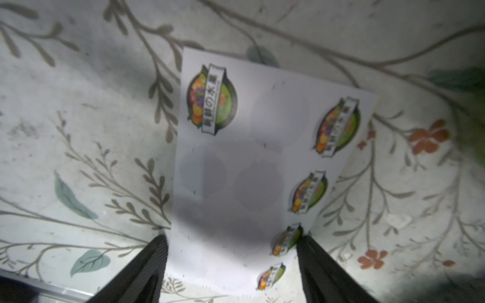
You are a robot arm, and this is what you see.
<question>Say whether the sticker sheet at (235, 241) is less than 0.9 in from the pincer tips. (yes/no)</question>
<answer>Yes</answer>
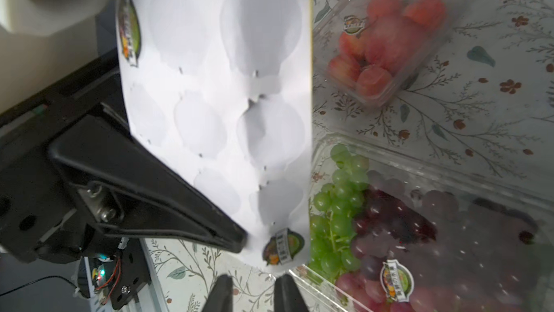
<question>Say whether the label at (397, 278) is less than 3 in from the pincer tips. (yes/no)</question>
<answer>No</answer>
